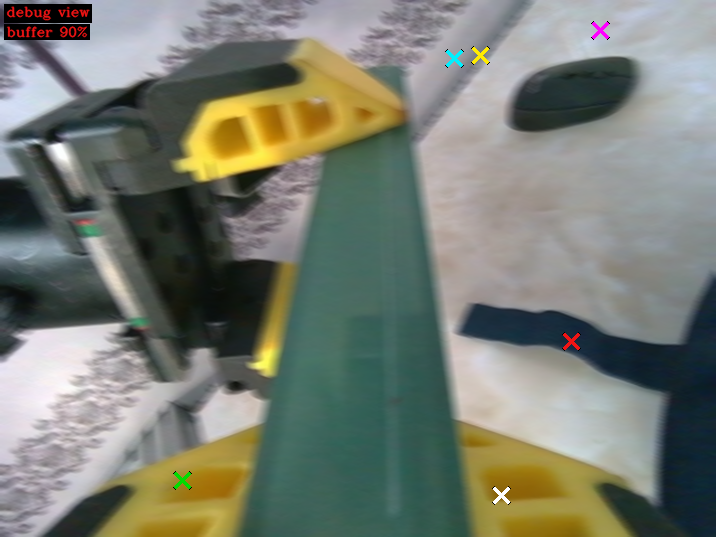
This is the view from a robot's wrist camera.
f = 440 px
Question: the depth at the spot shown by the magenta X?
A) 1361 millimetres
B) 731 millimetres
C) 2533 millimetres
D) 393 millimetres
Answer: D)

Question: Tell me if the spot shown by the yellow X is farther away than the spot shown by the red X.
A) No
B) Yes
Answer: B)

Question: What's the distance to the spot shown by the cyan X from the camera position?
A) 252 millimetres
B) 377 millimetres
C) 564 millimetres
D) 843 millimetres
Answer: C)

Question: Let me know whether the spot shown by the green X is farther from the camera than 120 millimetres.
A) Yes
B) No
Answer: B)

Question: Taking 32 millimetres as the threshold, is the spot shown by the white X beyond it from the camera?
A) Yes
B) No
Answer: A)

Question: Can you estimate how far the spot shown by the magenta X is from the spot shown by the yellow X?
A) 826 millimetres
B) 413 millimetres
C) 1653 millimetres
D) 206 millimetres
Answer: D)

